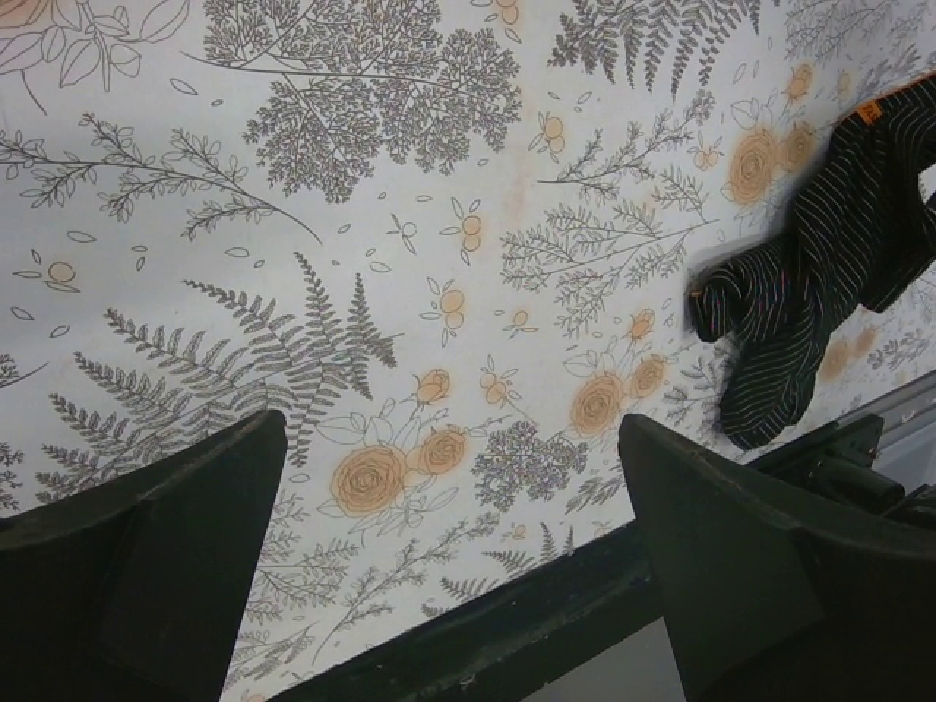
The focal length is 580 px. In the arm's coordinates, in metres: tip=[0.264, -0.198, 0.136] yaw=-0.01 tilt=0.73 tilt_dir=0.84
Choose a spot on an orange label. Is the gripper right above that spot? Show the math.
Orange label: pixel (869, 113)
Spot straight below the gripper: (313, 315)
Error right in the image ≈ 0.347 m
Error up in the image ≈ 0.087 m
Image right, in the arm's axes = (cos(yaw), sin(yaw)) = (cos(-0.01), sin(-0.01)) = (1.000, -0.010)
Image up, in the arm's axes = (-sin(yaw), cos(yaw)) = (0.010, 1.000)
Move = error right * image right + error up * image up = 0.347 * (1.000, -0.010) + 0.087 * (0.010, 1.000) = (0.348, 0.084) m
Target = tip + move = (0.264, -0.198) + (0.348, 0.084) = (0.612, -0.114) m
Length of the move = sqrt(0.348^2 + 0.084^2) = 0.358 m
Lined up (within 0.02 m)? 0.358 >= 0.02, so no
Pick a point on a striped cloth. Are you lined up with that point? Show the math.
Striped cloth: pixel (856, 242)
Spot straight below the gripper: (313, 315)
Error right in the image ≈ 0.330 m
Error up in the image ≈ 0.012 m
Image right, in the arm's axes = (cos(yaw), sin(yaw)) = (cos(-0.01), sin(-0.01)) = (1.000, -0.010)
Image up, in the arm's axes = (-sin(yaw), cos(yaw)) = (0.010, 1.000)
Move = error right * image right + error up * image up = 0.330 * (1.000, -0.010) + 0.012 * (0.010, 1.000) = (0.330, 0.009) m
Target = tip + move = (0.264, -0.198) + (0.330, 0.009) = (0.594, -0.189) m
Length of the move = sqrt(0.330^2 + 0.009^2) = 0.330 m
Lined up (within 0.02 m)? 0.330 >= 0.02, so no
